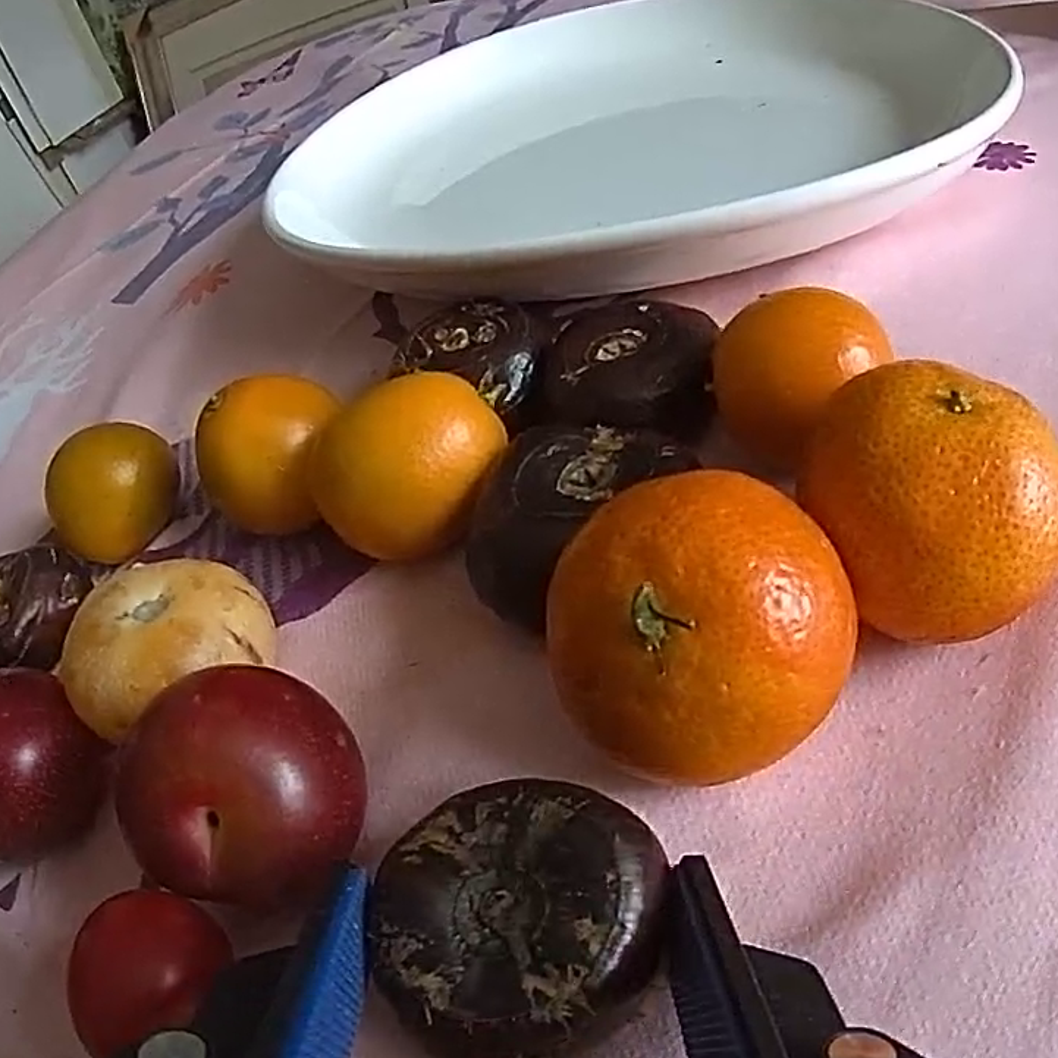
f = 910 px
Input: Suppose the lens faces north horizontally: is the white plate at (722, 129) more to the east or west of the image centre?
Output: east
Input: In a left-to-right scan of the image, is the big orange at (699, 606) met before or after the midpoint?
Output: after
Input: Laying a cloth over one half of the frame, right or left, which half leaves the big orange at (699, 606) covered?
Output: right
